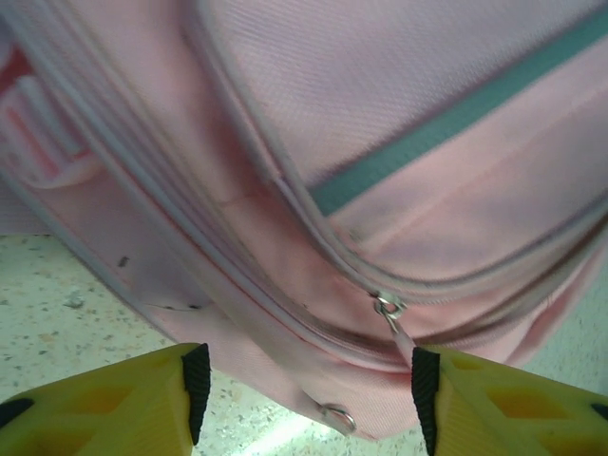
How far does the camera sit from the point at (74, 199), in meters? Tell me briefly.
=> Relative to the camera, the point at (74, 199) sits at a depth of 0.129 m.
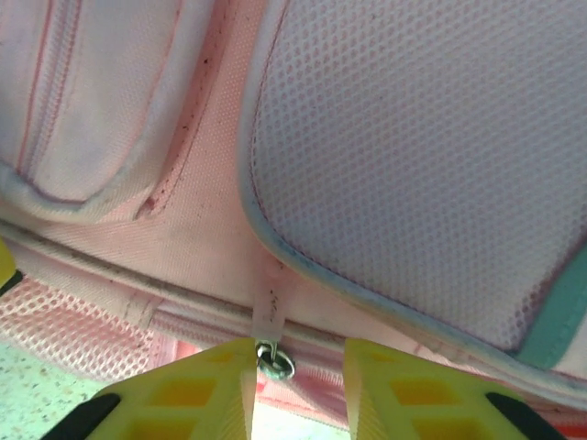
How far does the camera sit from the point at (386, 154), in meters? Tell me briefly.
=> Relative to the camera, the point at (386, 154) sits at a depth of 0.078 m.
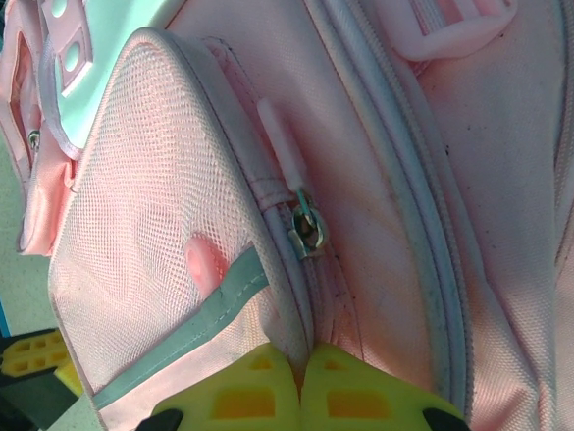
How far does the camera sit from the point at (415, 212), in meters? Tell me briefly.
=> Relative to the camera, the point at (415, 212) sits at a depth of 0.098 m.
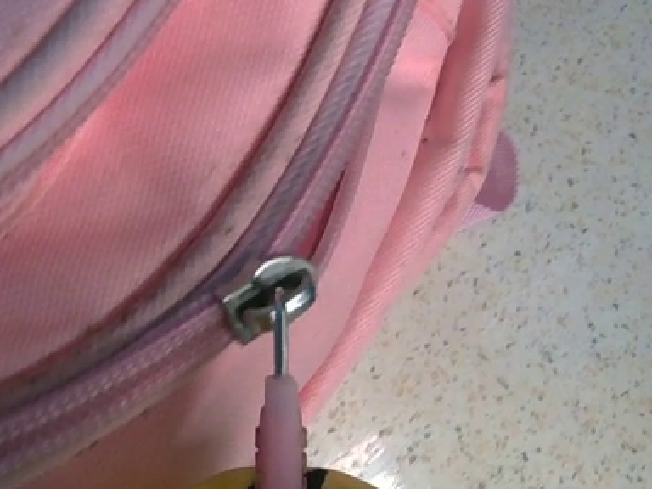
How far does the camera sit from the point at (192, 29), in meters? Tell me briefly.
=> Relative to the camera, the point at (192, 29) sits at a depth of 0.082 m.
